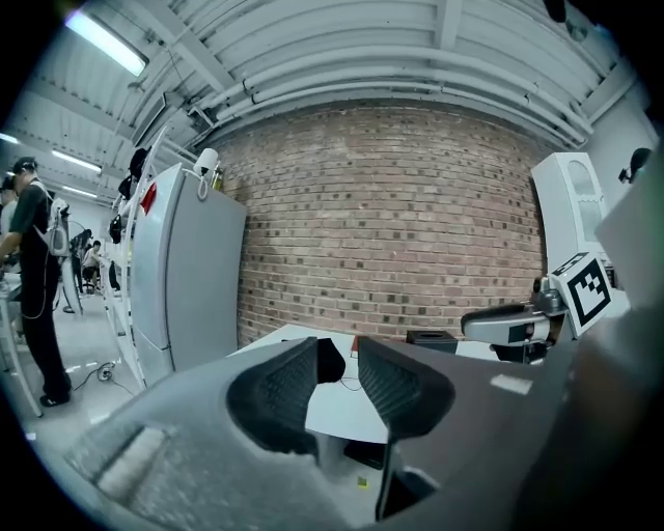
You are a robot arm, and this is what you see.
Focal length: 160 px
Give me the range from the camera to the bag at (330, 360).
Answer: ~54.4 centimetres
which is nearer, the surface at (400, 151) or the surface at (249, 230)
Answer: The surface at (400, 151)
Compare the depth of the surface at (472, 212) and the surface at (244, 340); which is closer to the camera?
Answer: The surface at (472, 212)
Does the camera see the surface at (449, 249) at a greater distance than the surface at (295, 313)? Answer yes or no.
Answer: No
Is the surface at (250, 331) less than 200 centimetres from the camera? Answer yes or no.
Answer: Yes
